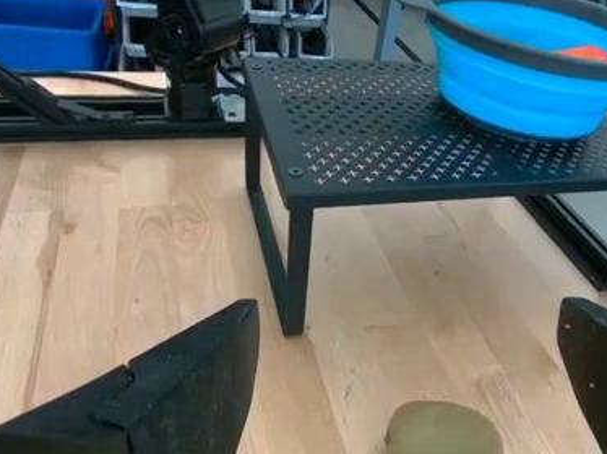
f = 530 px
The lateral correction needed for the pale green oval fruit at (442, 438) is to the right.
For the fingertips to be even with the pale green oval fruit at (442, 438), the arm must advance 149 mm.
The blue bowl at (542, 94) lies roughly 307 mm from the fingertips.
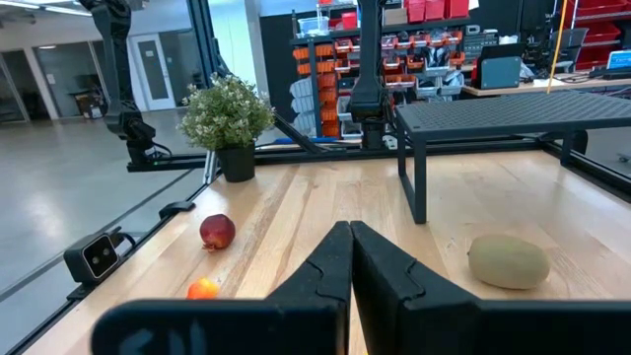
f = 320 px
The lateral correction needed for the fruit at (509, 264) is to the right.
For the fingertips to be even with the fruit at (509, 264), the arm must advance 164 mm.
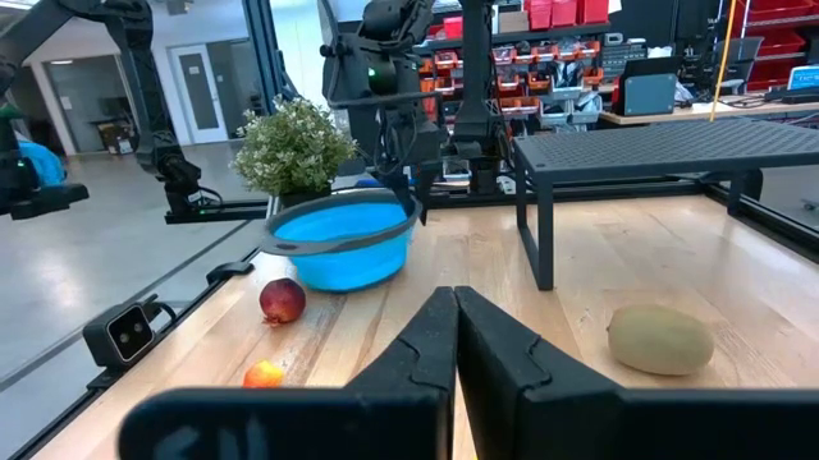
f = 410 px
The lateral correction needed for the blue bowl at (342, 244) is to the left.
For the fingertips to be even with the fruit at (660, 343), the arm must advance 164 mm.
